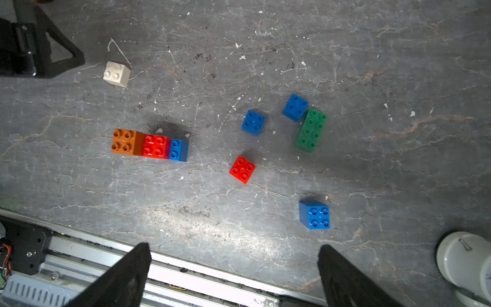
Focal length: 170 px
Would the white brick at (117, 74) need to move right or left in this photo to end up aligned with the gripper?
A. left B. right
B
In image coordinates, is the end effector's position left of the long green brick at (311, 130)?
A. Yes B. No
A
In this wrist-camera shot, is the white brick at (117, 74) to the right or the left of the red brick at (242, 169)?
A. right B. left
B
With the red brick at (242, 169) as the fixed target, is the white brick at (117, 74) moved down or up in the image?
A. down B. up
A
As seen in the frame, should the white brick at (117, 74) be carried up or down to reach the long green brick at (311, 130)?
A. up B. down
B
